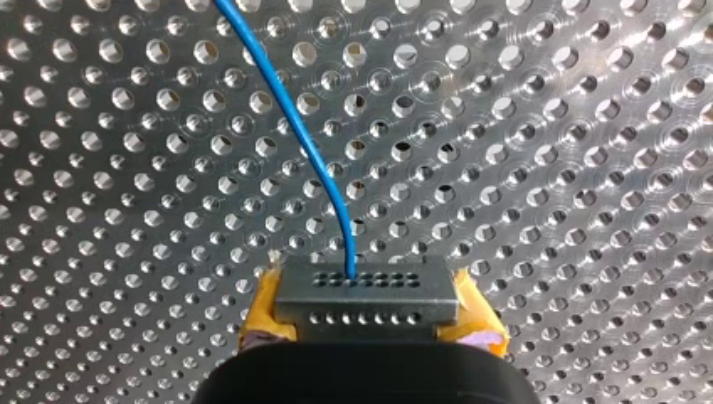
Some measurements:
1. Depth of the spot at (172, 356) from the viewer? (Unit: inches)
11.8 inches
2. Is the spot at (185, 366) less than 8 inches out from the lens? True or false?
false
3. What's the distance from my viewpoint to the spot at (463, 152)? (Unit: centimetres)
21.7 centimetres
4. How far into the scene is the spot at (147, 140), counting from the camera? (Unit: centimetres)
22.7 centimetres
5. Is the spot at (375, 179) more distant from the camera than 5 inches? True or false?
true
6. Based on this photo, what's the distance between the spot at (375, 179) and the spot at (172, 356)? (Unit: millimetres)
171 millimetres
